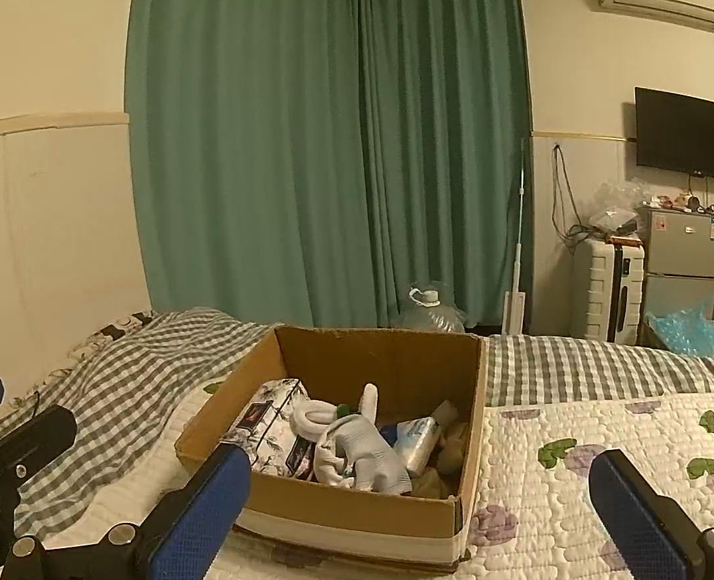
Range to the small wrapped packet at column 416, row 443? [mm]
Approx. 314mm
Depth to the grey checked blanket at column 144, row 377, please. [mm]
Approx. 489mm
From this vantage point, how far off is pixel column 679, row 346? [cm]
Approx. 117.3cm
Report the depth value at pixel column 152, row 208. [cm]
Approx. 88.8cm
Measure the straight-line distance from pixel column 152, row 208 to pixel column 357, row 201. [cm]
Approx. 138.2cm
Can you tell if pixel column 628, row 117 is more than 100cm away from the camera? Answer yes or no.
Yes
